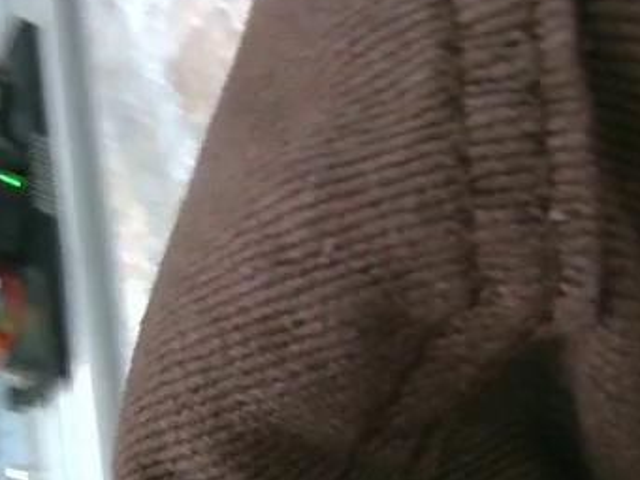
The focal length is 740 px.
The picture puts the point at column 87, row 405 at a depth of 12.5 inches.
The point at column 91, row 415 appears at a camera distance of 12.3 inches.
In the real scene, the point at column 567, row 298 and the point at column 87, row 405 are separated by 11.5 inches, point to point.
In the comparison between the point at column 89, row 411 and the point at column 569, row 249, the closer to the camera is the point at column 569, row 249.
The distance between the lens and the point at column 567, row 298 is 2.3 inches.
